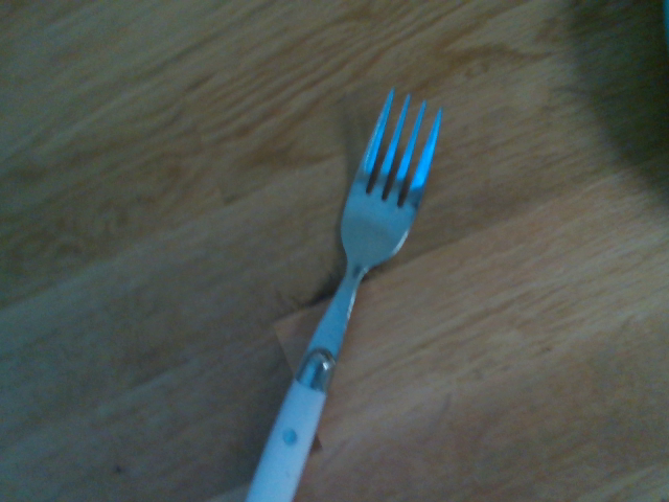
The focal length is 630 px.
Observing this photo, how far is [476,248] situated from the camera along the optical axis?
24.3 centimetres

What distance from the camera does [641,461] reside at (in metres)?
0.229

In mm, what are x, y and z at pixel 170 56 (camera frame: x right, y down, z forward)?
(-69, -79, 266)

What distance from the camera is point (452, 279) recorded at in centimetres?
24.3

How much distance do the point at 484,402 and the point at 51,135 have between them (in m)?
0.208

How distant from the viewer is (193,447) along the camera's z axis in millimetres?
251

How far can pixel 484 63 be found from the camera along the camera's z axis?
0.249m

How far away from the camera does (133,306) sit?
260 mm

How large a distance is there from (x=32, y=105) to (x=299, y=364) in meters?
0.159

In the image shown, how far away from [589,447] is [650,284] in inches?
2.49

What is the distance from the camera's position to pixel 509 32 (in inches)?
9.81

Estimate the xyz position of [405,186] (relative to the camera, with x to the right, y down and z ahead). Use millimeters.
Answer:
(27, -23, 248)

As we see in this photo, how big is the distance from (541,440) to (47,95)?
0.243 meters

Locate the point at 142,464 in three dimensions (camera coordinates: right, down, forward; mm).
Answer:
(-76, 87, 253)

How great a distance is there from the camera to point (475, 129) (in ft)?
0.809

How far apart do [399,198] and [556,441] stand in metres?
0.107

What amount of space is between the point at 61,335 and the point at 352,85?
157mm

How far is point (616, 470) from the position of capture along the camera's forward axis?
23.0 cm
